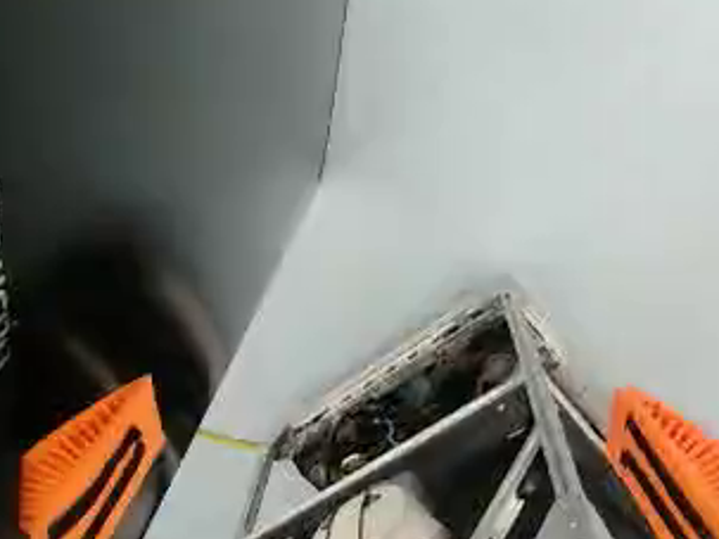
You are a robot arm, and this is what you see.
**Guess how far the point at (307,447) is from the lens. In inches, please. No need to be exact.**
41 in

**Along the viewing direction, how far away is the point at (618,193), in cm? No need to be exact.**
88 cm

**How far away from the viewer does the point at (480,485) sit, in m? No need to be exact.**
0.69 m

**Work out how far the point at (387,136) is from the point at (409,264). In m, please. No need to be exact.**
0.22 m

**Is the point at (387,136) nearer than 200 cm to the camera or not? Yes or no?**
yes

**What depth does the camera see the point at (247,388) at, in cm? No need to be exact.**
110 cm

